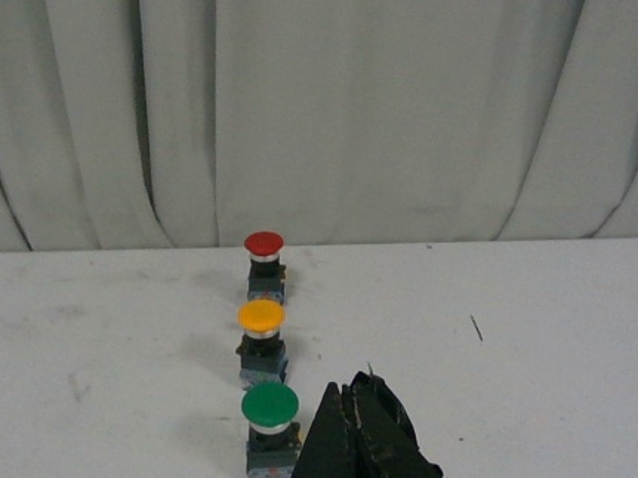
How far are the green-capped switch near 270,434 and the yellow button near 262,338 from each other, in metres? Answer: roughly 0.099 m
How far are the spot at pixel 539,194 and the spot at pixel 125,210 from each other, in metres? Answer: roughly 0.468 m
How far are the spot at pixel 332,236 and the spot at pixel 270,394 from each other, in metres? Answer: roughly 0.329 m
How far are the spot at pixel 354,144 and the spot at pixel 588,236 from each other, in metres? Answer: roughly 0.318 m
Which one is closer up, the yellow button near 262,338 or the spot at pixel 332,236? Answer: the yellow button near 262,338
